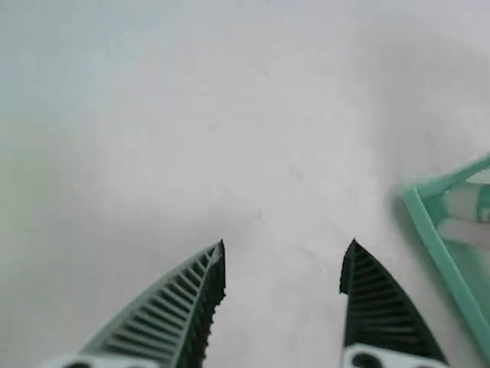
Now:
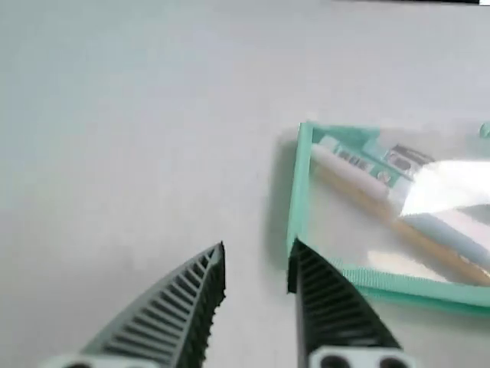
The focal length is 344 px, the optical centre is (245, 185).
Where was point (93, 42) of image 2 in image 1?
out of view
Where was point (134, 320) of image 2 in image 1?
on the gripper
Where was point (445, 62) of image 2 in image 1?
out of view
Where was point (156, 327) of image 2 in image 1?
on the gripper
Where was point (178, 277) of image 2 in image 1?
on the gripper
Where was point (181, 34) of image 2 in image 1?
out of view
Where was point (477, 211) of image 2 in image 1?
out of view
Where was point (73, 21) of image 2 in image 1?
out of view
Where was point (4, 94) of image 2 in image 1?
out of view
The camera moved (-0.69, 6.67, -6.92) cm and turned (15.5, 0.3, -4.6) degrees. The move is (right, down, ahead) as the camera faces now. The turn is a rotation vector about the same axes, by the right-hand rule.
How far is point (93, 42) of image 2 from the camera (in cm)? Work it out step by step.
Match in image 1: out of view, so can't triangulate
Depth by eye ~ 38.3 cm
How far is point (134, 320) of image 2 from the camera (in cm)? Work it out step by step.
Match in image 1: it moves with the camera, so can't triangulate
Depth by eye ~ 8.9 cm
